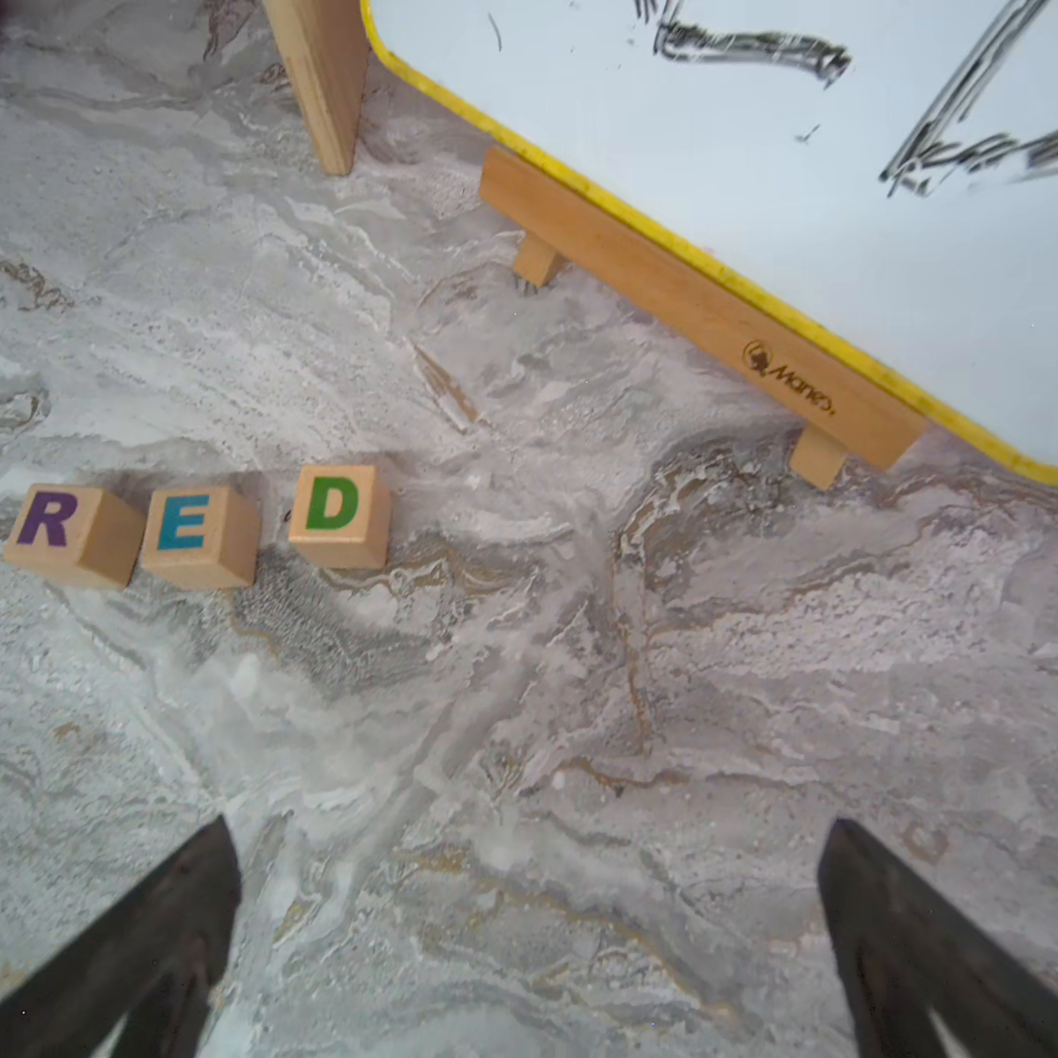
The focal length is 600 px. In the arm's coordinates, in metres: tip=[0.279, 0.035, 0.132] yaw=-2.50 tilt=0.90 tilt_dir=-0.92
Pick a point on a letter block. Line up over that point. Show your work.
Letter block: pixel (339, 516)
Where the gripper would land: (527, 836)
Gap right in the picture ≈ -0.069 m
Gap up in the picture ≈ 0.099 m
Picture right, in the arm's axes = (cos(yaw), sin(yaw)) = (cos(-2.50), sin(-2.50)) = (-0.801, -0.598)
Picture up, in the arm's axes = (-sin(yaw), cos(yaw)) = (0.598, -0.801)
Move = gap right × picture right + gap up × picture up = -0.069 × (-0.801, -0.598) + 0.099 × (0.598, -0.801) = (0.114, -0.038) m
New position = tip + move = (0.279, 0.035) + (0.114, -0.038) = (0.393, -0.003) m
Distance to move = √(0.114² + (-0.038)²) = 0.120 m
Lined up already (within 0.02 m)? 0.120 ≥ 0.02, so no
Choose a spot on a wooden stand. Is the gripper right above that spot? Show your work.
Wooden stand: pixel (857, 420)
Where the gripper would land: (527, 836)
Gap right in the picture ≈ 0.111 m
Gap up in the picture ≈ 0.119 m
Picture right, in the arm's axes = (cos(yaw), sin(yaw)) = (cos(-2.50), sin(-2.50)) = (-0.801, -0.598)
Picture up, in the arm's axes = (-sin(yaw), cos(yaw)) = (0.598, -0.801)
Move = gap right × picture right + gap up × picture up = 0.111 × (-0.801, -0.598) + 0.119 × (0.598, -0.801) = (-0.018, -0.162) m
New position = tip + move = (0.279, 0.035) + (-0.018, -0.162) = (0.261, -0.127) m
Distance to move = √((-0.018)² + (-0.162)²) = 0.163 m
Lined up (within 0.02 m)? 0.163 ≥ 0.02, so no
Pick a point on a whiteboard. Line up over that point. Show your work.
Whiteboard: pixel (1039, 200)
Where the gripper would land: (527, 836)
Gap right in the picture ≈ 0.144 m
Gap up in the picture ≈ 0.152 m
Picture right, in the arm's axes = (cos(yaw), sin(yaw)) = (cos(-2.50), sin(-2.50)) = (-0.801, -0.598)
Picture up, in the arm's axes = (-sin(yaw), cos(yaw)) = (0.598, -0.801)
Move = gap right × picture right + gap up × picture up = 0.144 × (-0.801, -0.598) + 0.152 × (0.598, -0.801) = (-0.024, -0.208) m
New position = tip + move = (0.279, 0.035) + (-0.024, -0.208) = (0.255, -0.173) m
Distance to move = √((-0.024)² + (-0.208)²) = 0.209 m
Lined up already (within 0.02 m)? 0.209 ≥ 0.02, so no
